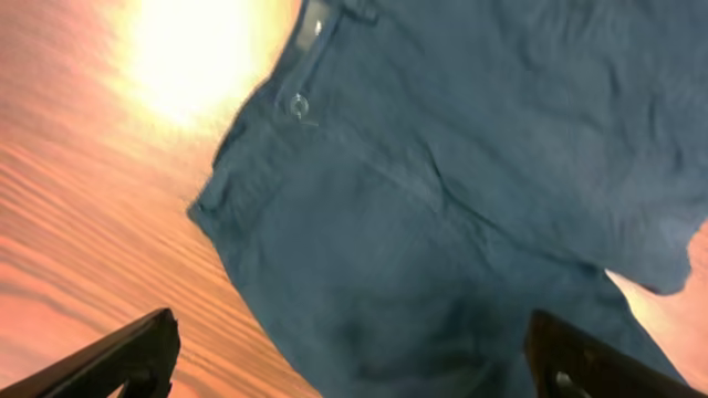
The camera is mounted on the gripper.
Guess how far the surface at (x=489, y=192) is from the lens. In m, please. 0.346 m or so.
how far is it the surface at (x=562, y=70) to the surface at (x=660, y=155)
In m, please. About 0.144 m apart.
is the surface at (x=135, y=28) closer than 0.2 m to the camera no
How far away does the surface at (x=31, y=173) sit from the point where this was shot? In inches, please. 11.5 in, roughly.
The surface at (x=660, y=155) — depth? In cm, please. Its depth is about 37.0 cm.
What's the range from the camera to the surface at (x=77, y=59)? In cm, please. The depth is 28.9 cm.
